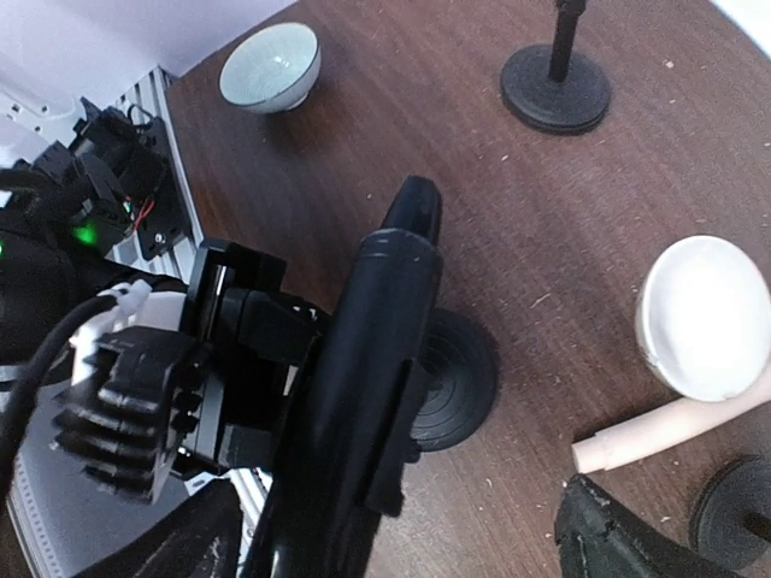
> Answer with one object name: which is farther from the gripper's fingertips, the white bowl at pixel 705,316 or the black microphone at pixel 375,349?
white bowl
> Judging by the picture, is the cream microphone at pixel 669,429 right of the gripper or left of it?
right
> Compared with the cream microphone at pixel 669,429, is the white bowl at pixel 705,316 down or up in the picture?
up
